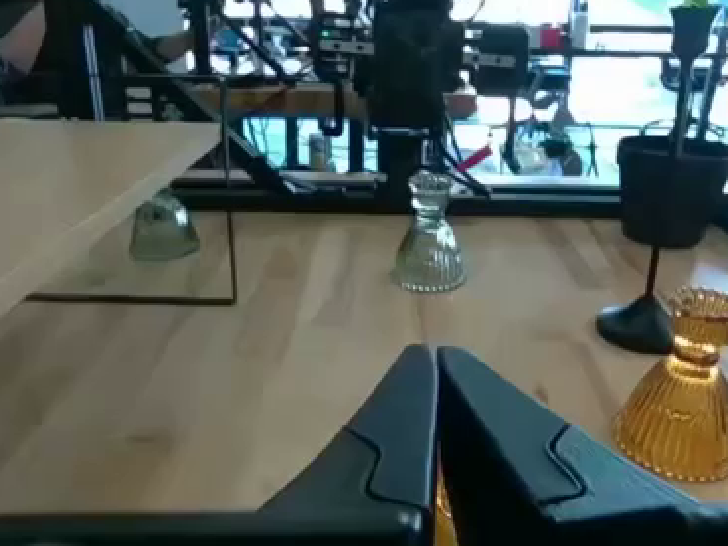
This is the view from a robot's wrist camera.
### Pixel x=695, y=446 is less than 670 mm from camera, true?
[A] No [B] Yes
[B]

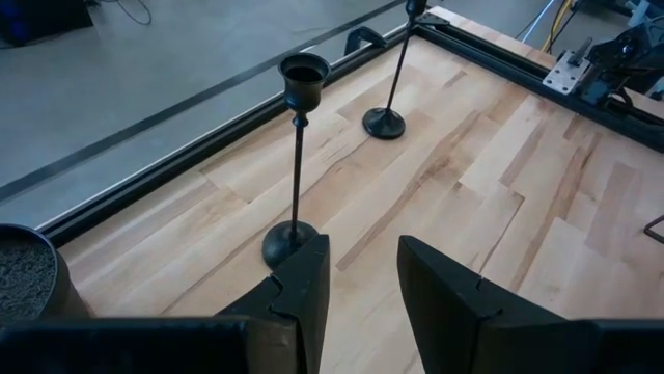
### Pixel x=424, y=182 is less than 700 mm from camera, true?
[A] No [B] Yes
[B]

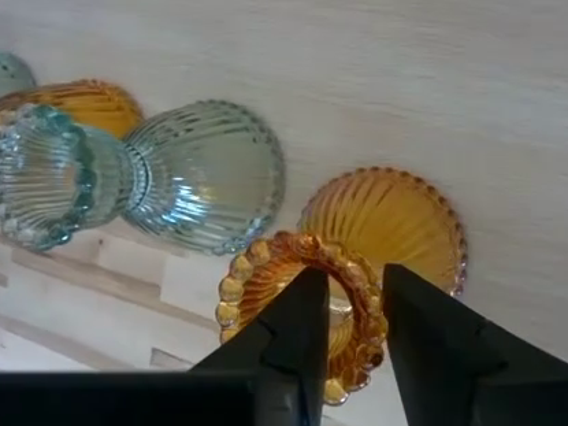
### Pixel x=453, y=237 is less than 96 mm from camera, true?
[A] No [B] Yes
[A]

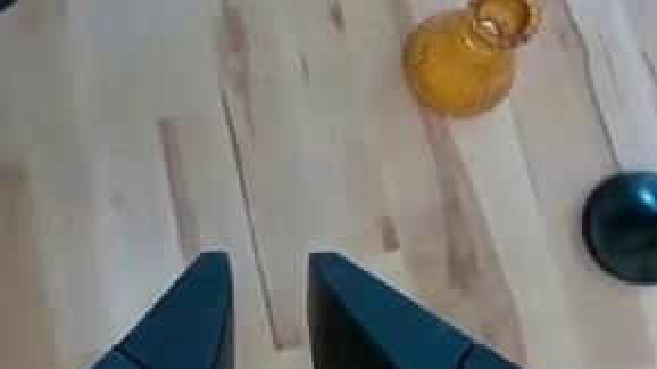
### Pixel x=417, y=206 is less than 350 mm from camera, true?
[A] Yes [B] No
[B]

